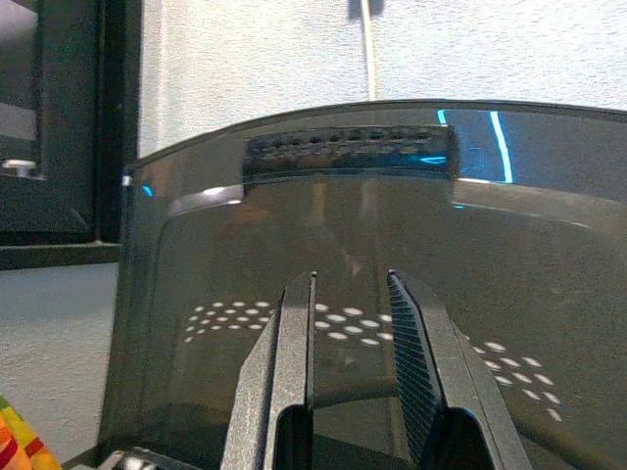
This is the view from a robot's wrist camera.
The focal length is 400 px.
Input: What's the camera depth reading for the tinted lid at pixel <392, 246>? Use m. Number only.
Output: 0.256
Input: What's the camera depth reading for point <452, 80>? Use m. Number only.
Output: 0.415
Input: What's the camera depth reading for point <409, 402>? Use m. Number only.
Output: 0.083
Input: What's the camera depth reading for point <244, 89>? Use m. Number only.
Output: 0.538
